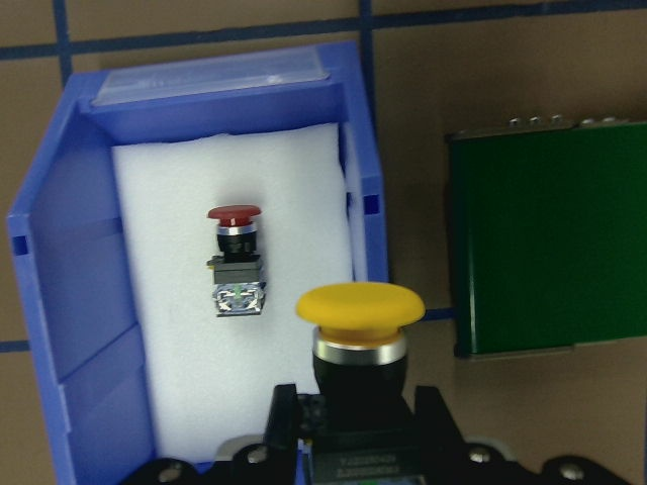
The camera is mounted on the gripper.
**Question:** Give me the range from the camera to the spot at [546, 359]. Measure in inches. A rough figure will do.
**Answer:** That's 16in.

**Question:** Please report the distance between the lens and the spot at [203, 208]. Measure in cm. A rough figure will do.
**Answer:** The depth is 35cm.

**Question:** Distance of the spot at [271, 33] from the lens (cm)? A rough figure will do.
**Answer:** The camera is 36cm from the spot at [271, 33].

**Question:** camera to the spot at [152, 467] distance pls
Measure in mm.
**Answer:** It's about 106mm away.

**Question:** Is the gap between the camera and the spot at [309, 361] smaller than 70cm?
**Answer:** Yes.

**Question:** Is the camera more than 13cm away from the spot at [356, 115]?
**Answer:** Yes.

